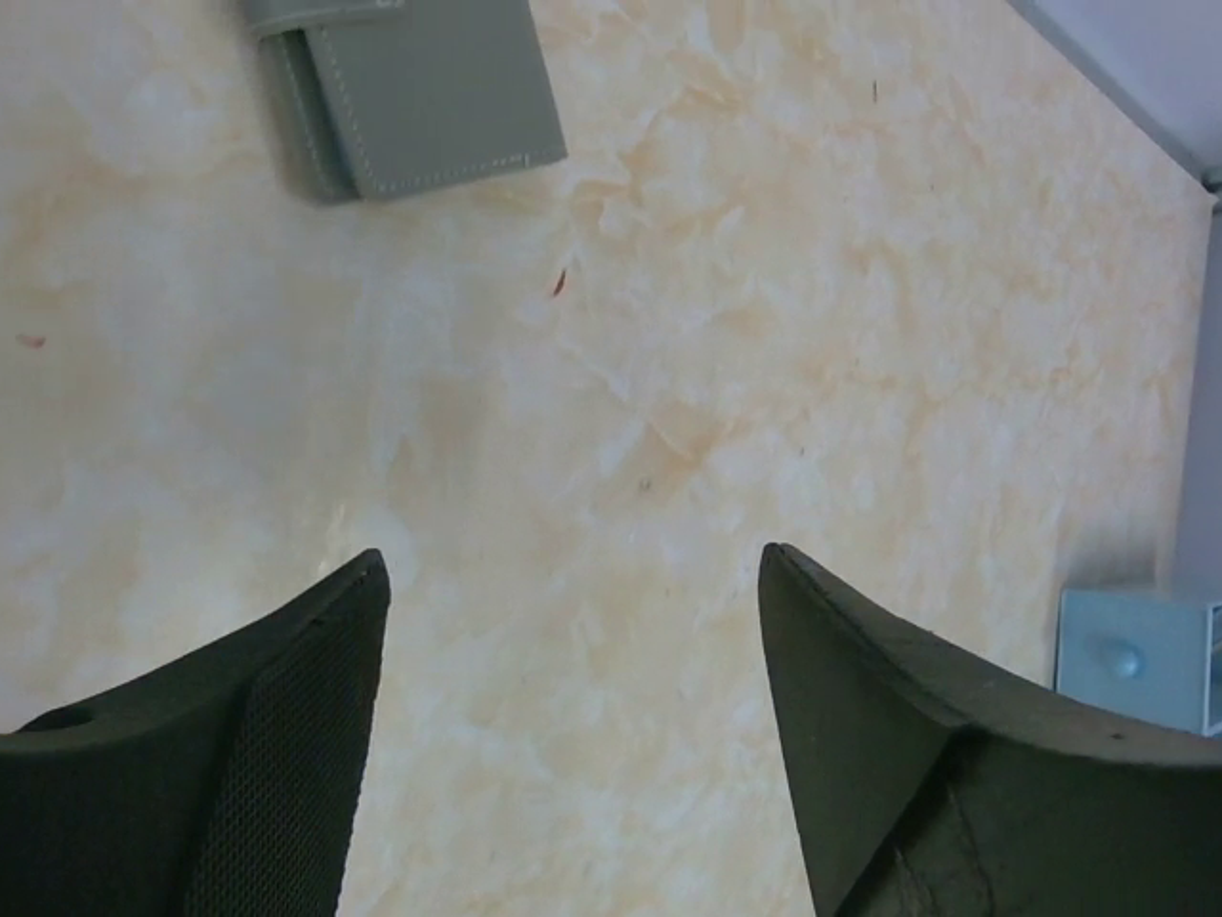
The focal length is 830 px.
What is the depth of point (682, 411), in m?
0.297
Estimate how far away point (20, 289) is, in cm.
17.5
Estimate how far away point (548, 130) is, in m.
0.233
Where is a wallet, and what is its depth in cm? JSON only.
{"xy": [411, 90], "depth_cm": 20.5}
